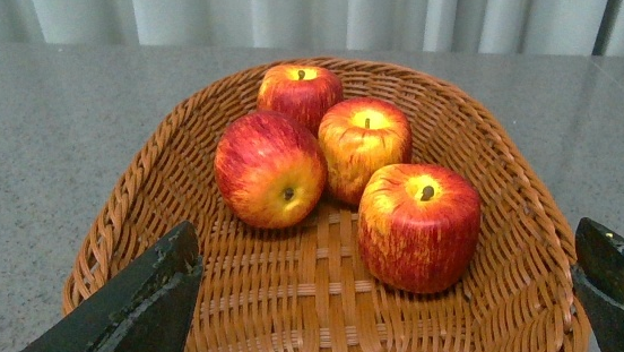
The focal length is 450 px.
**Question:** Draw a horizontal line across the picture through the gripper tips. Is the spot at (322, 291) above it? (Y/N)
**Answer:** N.

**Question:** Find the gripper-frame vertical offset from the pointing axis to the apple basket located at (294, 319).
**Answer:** Move 14.3 centimeters down.

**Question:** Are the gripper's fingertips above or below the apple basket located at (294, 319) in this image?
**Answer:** The gripper's fingertips appear above the apple basket located at (294, 319) in the image.

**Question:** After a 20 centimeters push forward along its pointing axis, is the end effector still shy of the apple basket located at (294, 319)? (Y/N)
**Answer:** N

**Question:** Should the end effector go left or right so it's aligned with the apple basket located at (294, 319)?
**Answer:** Going by the photo, left.

